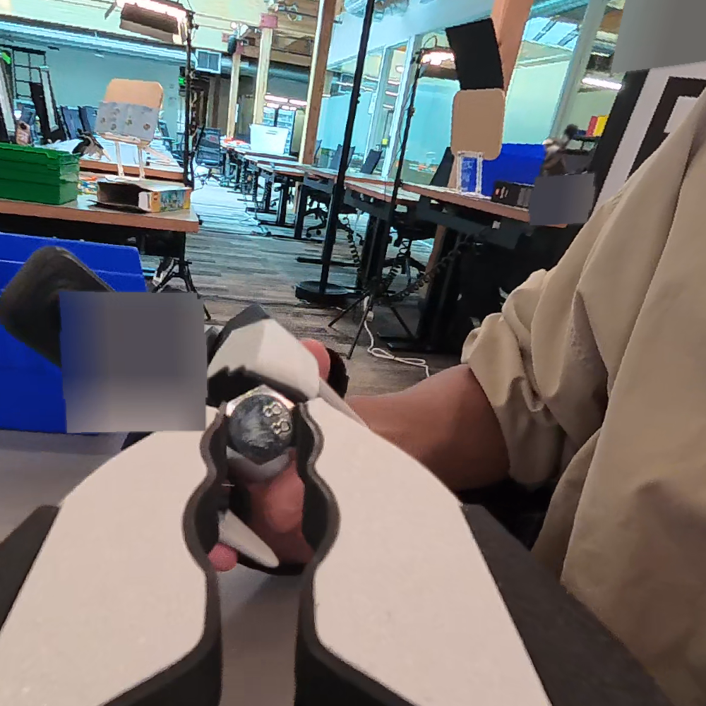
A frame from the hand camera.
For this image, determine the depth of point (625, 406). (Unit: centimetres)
about 34.8 centimetres
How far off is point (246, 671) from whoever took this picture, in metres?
about 0.227 metres
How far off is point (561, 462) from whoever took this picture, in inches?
about 18.8 inches
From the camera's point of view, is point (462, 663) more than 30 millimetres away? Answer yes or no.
yes
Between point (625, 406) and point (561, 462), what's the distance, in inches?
about 5.6 inches
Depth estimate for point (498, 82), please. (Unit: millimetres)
about 2453 millimetres
